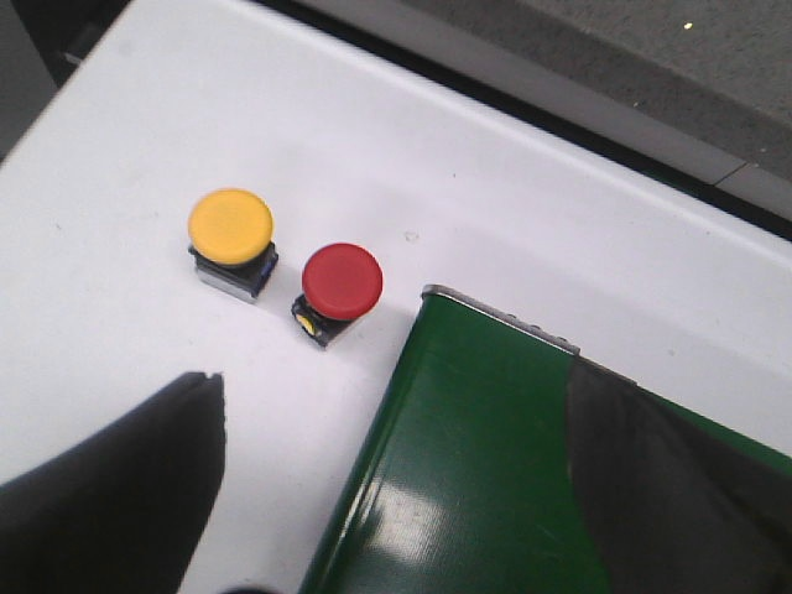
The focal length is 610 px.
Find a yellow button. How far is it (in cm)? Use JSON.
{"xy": [229, 225], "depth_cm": 28.1}
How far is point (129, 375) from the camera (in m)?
0.32
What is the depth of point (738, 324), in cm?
40.0
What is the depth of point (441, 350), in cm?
28.6
